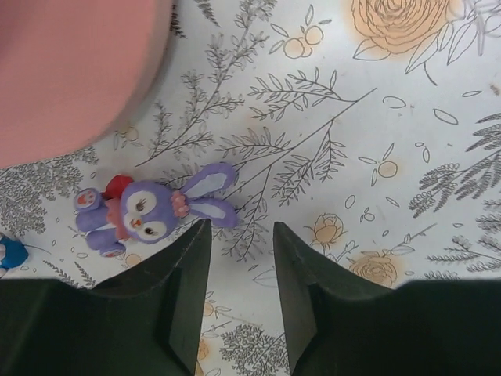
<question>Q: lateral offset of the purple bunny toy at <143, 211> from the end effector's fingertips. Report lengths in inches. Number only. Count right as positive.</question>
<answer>-2.1</answer>
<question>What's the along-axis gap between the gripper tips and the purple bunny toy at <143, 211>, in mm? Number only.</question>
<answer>14</answer>
